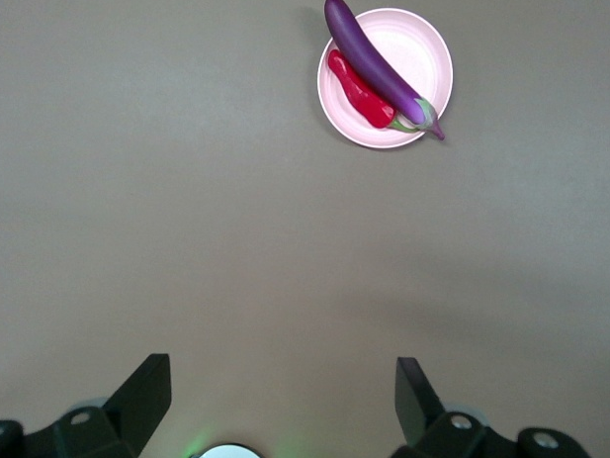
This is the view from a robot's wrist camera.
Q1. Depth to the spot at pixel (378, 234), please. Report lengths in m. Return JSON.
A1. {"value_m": 0.623}

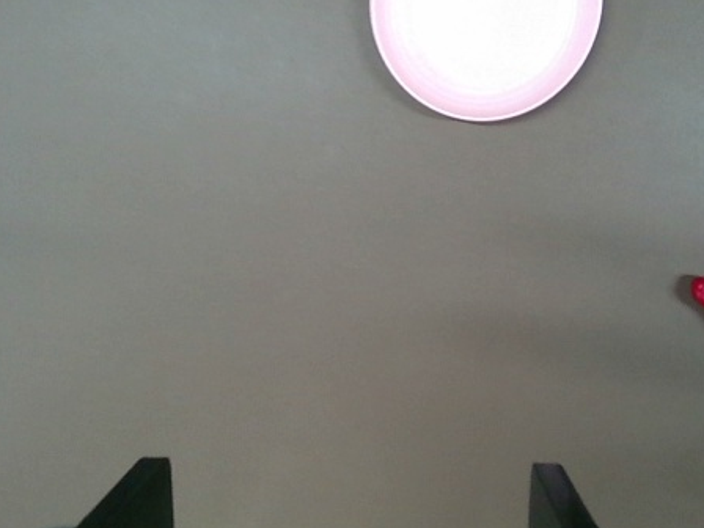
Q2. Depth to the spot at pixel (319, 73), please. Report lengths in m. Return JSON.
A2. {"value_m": 0.569}

